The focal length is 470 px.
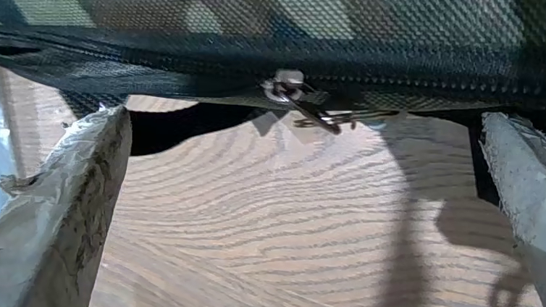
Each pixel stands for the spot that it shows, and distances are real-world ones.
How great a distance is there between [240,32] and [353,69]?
2.8cm

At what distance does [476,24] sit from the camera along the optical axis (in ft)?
0.293

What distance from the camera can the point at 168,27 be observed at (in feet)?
0.386

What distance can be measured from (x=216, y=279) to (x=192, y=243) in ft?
0.108

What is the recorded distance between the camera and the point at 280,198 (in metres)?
0.308

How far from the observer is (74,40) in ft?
0.442

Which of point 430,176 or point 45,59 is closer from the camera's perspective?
point 45,59

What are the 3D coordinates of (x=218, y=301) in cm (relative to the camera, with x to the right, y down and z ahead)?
(-4.2, 11.3, 35.7)

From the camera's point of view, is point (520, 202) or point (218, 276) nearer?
point (520, 202)

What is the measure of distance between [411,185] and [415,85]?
0.164 meters

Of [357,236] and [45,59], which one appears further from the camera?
[357,236]

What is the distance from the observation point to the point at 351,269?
28.8cm

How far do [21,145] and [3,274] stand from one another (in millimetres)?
455

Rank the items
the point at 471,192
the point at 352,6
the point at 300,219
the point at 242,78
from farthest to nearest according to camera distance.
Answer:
the point at 300,219, the point at 471,192, the point at 242,78, the point at 352,6

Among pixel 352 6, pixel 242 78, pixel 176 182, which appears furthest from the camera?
pixel 176 182

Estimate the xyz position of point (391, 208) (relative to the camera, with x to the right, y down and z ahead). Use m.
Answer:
(0.067, 0.031, 0.266)

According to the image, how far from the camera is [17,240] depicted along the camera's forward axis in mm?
78

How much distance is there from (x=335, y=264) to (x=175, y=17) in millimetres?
215

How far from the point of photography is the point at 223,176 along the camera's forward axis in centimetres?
33.2

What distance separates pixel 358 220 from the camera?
0.279 m

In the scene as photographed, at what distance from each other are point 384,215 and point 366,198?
0.014 meters

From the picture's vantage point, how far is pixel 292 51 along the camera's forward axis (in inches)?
4.21

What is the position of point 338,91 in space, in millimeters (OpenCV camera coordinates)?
(16, -15, 111)
